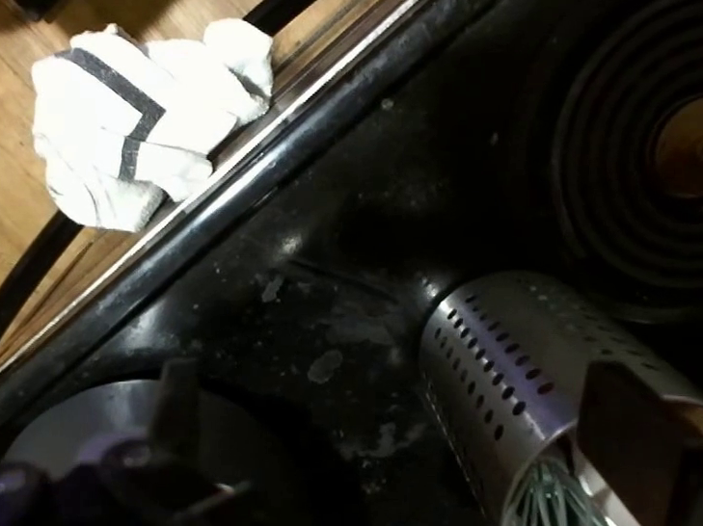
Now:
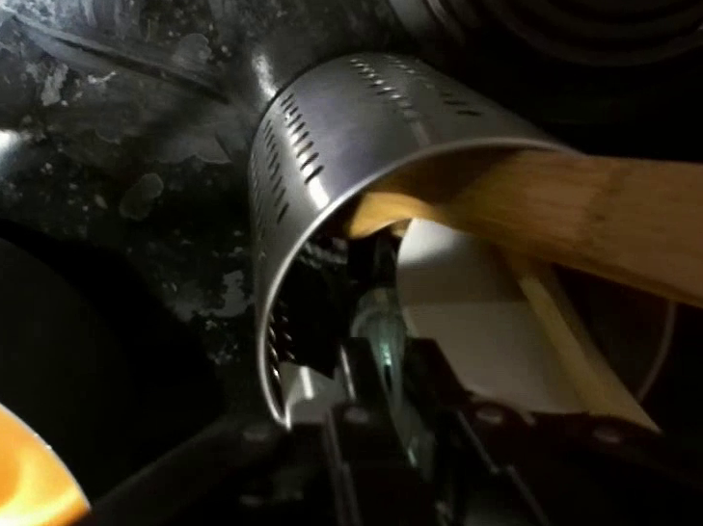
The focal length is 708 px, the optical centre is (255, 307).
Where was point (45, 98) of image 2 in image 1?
[265, 297]
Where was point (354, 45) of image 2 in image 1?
[493, 266]
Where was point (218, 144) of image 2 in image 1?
[386, 330]
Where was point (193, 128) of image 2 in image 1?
[368, 319]
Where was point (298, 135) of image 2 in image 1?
[487, 357]
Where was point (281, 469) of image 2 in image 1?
on the gripper
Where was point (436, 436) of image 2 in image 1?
on the gripper
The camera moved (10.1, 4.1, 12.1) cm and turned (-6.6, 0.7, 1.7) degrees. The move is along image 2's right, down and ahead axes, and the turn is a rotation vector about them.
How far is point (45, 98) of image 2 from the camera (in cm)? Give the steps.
Same point in image 1: (265, 297)
Lens distortion: small
Without the rotation = (265, 297) rotated by (6.6, -0.7, -1.7) degrees = (255, 215)
Shift in x = 255 - 45 = 210 px
Pixels from centre = 255 - 255 = 0 px
Depth = (focal length * move right - pixels from centre * move ahead) / shift = (708 * 10.1 - 0 * 12.1) / 210 = (7150.8 - 0) / 210 = 7150.8 / 210 = 34.1 cm
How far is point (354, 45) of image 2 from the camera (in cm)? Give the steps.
Same point in image 1: (493, 266)
Lens distortion: small
Without the rotation = (493, 266) rotated by (6.6, -0.7, -1.7) degrees = (484, 177)
Shift in y = 177 - 45 = 132 px
Pixels from centre = 177 - 307 = -130 px
Depth = (focal length * move down - pixels from centre * move ahead) / shift = (708 * 4.1 - (-130) * 12.1) / 132 = (2902.8 - (-1573)) / 132 = 4475.8 / 132 = 33.9 cm
